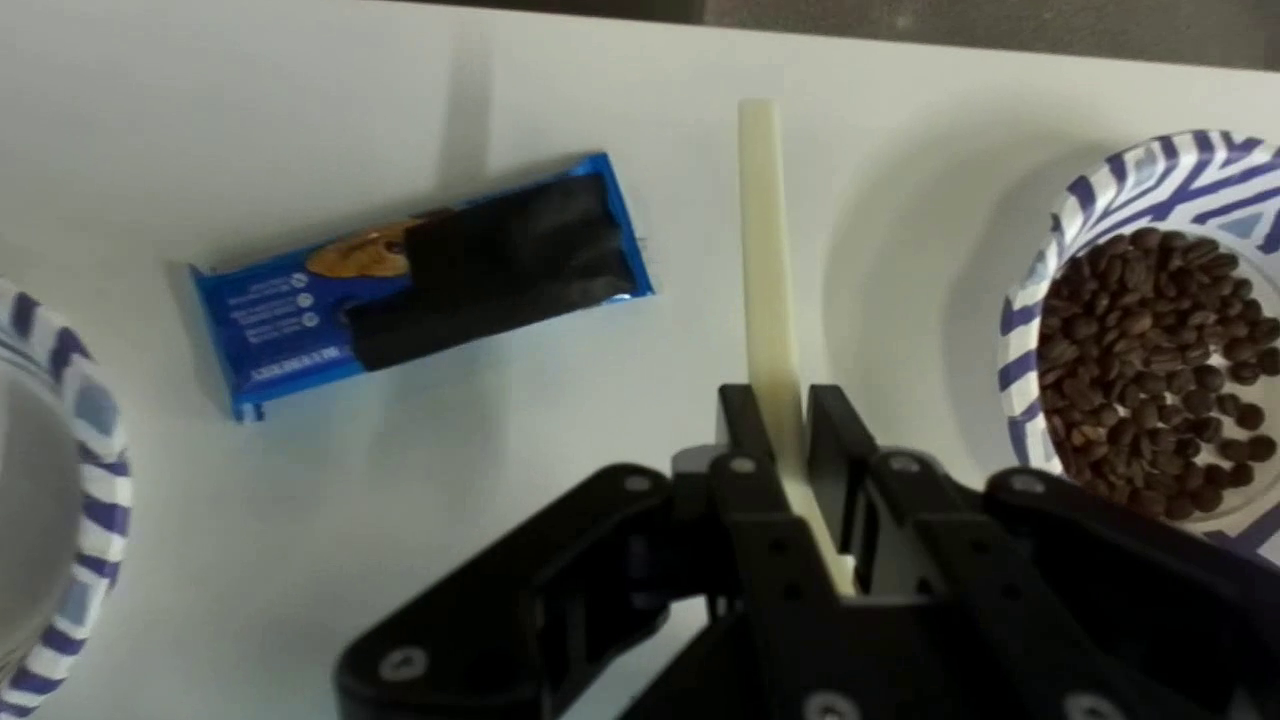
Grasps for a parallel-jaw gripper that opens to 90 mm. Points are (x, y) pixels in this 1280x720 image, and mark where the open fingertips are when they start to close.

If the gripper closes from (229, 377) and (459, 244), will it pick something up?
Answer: No

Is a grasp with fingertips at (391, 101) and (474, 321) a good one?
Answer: No

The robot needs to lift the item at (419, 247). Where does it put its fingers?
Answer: [[400, 194], [460, 384]]

